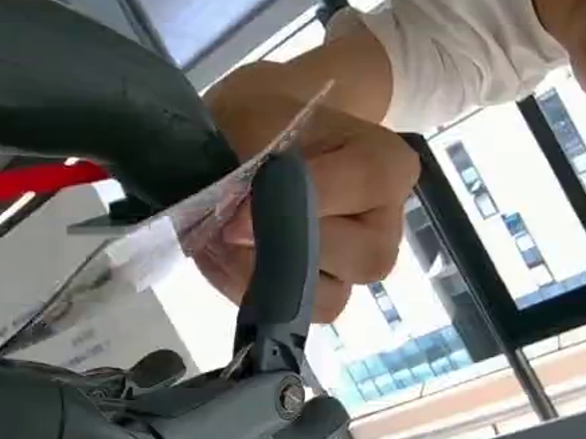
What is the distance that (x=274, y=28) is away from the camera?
3.651 m

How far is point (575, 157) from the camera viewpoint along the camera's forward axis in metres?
3.305

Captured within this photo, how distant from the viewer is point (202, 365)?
10.791 feet

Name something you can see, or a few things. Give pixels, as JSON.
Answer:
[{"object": "card", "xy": [215, 206]}]

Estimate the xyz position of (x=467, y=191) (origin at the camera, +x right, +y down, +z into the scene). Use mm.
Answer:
(1007, -159, 3505)

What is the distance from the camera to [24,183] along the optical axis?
1.064 meters

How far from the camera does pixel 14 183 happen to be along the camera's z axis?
41.18 inches

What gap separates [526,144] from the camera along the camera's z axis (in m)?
3.359

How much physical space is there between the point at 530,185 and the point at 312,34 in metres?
1.565

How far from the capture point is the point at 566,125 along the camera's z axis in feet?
10.780

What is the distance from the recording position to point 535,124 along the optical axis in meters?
3.300

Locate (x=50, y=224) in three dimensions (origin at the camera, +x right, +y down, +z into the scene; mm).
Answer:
(-1480, 32, 3441)

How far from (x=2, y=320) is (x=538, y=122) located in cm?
353.0

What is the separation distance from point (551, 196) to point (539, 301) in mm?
618
